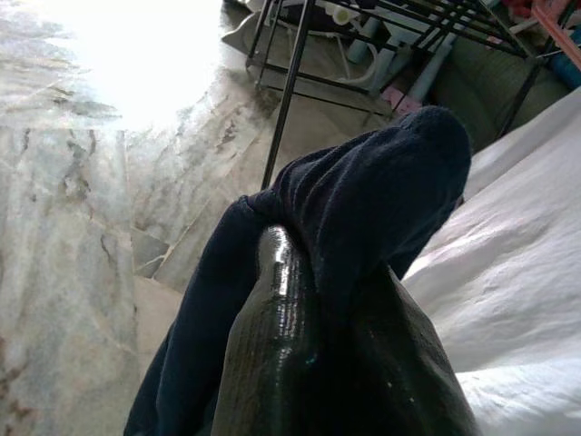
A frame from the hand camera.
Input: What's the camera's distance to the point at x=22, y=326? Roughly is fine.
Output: 64cm.
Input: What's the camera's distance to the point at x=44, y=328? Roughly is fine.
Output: 65cm.
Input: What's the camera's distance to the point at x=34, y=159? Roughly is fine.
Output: 84cm.
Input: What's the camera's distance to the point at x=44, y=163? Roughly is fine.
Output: 85cm.
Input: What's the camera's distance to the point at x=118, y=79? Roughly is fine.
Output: 109cm.
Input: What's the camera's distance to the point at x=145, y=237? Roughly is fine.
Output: 82cm.
